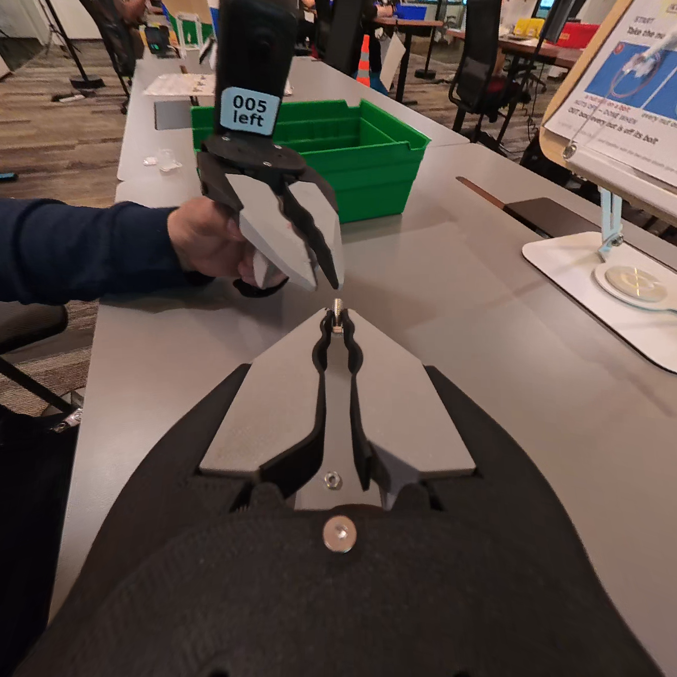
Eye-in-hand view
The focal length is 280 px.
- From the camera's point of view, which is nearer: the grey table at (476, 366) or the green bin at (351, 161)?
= grey table
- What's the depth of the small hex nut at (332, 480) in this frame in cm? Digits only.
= 20.4
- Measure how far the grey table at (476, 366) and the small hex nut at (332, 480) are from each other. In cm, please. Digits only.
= 16.9
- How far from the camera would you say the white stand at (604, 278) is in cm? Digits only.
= 35.2
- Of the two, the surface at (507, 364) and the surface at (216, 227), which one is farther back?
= surface at (507, 364)
